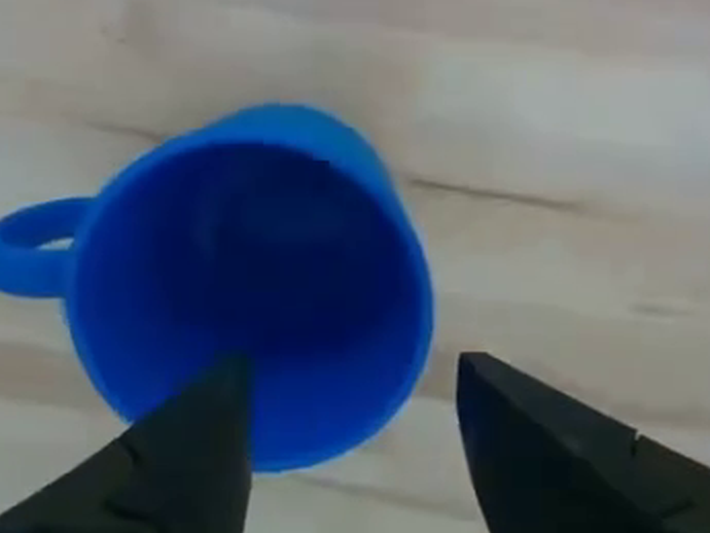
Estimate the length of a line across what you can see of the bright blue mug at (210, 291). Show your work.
Actual size ~ 8.3 cm
Edges: (147, 153), (291, 467)
Size in the image = sqrt((291 - 147)**2 + (467 - 153)**2) = 345 px
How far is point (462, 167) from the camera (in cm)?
23.4
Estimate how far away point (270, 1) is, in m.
0.219
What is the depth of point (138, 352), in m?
0.177
